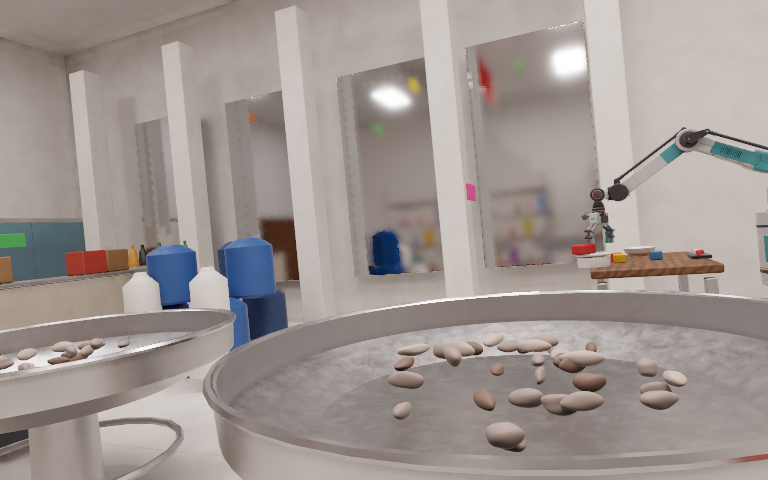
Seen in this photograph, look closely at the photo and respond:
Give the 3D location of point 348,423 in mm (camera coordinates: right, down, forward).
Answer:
(-106, 548, 1514)

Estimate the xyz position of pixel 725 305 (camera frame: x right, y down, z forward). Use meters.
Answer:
(1.175, 0.225, 1.742)

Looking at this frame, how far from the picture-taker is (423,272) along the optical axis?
6219 millimetres

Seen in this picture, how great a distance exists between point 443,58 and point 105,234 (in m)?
5.490

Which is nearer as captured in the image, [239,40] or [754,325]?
[754,325]

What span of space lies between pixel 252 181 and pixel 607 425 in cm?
641.2

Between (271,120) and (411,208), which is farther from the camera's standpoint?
(271,120)

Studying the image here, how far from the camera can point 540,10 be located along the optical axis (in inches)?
227.38

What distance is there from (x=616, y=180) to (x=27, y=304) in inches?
249.11

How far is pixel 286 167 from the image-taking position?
6898mm

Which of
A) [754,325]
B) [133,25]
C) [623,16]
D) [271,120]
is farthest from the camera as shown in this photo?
[133,25]

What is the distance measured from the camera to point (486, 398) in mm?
1331

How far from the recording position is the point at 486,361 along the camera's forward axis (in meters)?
2.054

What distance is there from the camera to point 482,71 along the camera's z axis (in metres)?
5.848

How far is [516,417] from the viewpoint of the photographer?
1.449 meters

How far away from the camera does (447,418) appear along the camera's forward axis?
149.1 cm

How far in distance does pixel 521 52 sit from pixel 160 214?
5670 mm

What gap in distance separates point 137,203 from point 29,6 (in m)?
3.039

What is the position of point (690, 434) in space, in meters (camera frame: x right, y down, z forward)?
(0.748, 0.475, 1.236)

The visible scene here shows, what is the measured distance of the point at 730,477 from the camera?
65.8 cm

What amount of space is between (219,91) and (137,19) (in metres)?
1.708

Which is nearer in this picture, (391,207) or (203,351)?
(203,351)

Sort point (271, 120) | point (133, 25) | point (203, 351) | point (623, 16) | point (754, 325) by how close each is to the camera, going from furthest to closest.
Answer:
point (133, 25) → point (271, 120) → point (623, 16) → point (203, 351) → point (754, 325)
